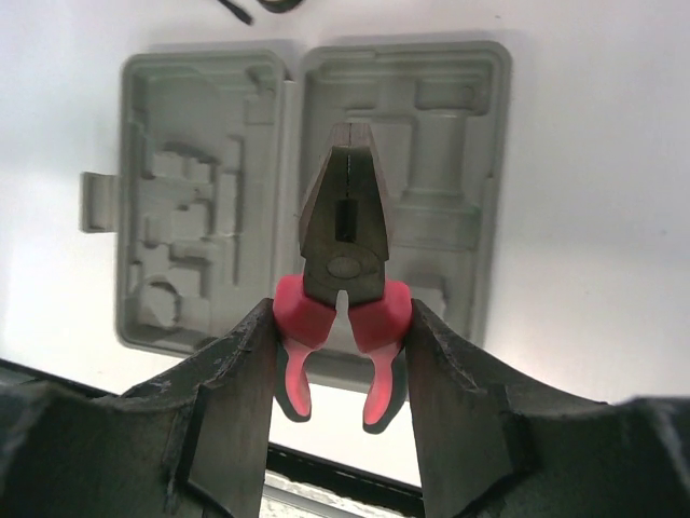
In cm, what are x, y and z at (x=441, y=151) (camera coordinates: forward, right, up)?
(23.7, 5.2, 6.0)

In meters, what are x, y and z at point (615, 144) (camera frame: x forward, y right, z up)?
(0.227, 0.145, 0.062)

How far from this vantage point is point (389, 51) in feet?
0.778

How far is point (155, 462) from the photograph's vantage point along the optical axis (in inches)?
2.12

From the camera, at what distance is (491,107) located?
22.4 centimetres

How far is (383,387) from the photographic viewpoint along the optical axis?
0.498 feet

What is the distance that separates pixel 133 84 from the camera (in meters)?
0.287

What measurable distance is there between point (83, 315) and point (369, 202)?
325 millimetres

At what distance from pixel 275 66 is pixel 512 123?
14.5 cm

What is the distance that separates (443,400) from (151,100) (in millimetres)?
299

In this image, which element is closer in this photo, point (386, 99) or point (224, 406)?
point (224, 406)

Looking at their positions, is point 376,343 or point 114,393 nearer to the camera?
point 376,343

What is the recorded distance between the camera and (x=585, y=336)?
0.781ft

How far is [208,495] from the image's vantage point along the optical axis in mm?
70

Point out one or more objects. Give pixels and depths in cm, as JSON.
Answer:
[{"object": "open grey case", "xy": [205, 140], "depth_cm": 28.9}, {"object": "red-handled pliers", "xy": [343, 232], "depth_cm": 11.2}]

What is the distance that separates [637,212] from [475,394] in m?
0.212

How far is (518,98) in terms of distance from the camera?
23.9cm

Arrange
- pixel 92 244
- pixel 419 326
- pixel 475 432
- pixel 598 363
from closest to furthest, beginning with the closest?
1. pixel 475 432
2. pixel 419 326
3. pixel 598 363
4. pixel 92 244
